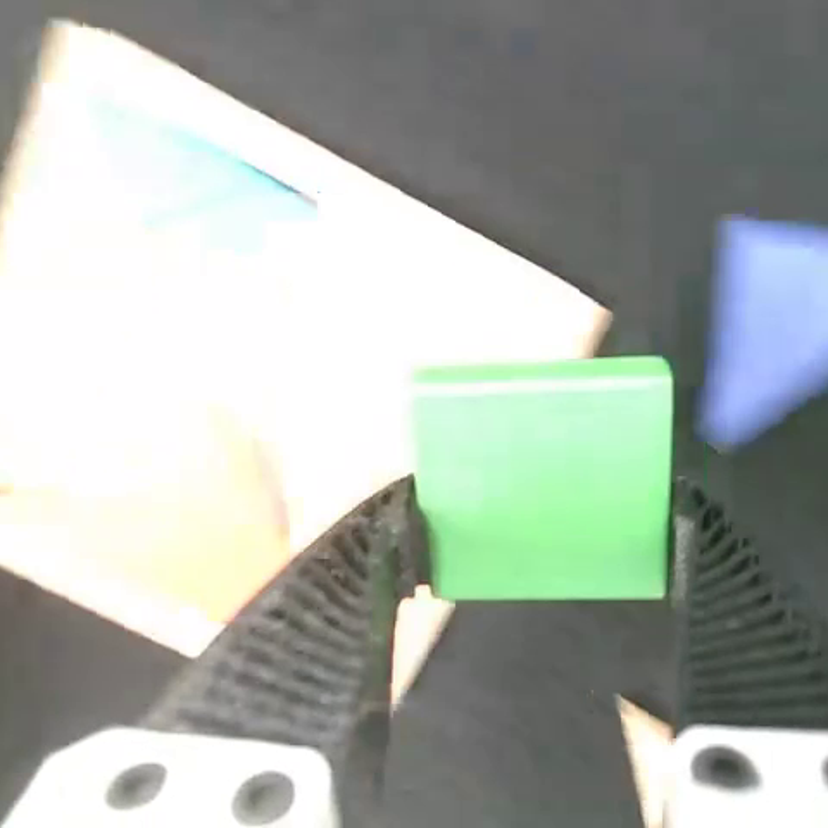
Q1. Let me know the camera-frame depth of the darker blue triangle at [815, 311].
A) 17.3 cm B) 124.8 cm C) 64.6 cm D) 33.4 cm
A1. A)

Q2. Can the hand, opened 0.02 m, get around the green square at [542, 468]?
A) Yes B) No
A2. B)

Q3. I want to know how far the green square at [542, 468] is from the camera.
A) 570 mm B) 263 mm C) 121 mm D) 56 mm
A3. C)

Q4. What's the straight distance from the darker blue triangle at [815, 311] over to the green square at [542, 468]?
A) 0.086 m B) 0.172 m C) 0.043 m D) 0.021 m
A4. A)

